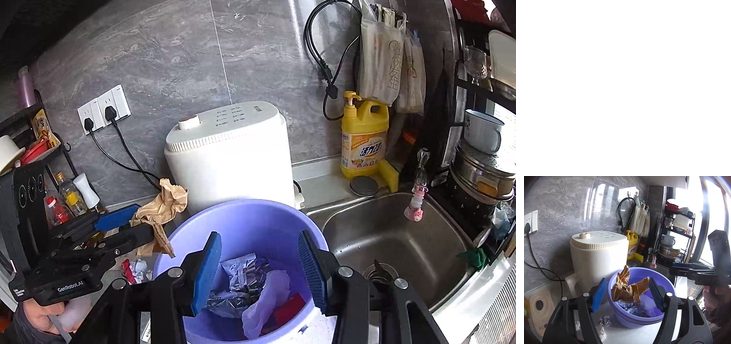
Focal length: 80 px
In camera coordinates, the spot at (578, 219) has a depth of 288 mm.
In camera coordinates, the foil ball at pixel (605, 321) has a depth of 198 mm.
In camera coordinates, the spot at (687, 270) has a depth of 123 mm.
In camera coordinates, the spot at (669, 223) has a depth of 591 mm.
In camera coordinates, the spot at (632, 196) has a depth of 481 mm.
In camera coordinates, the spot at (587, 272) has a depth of 208 mm.
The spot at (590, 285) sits 231 mm from the camera.
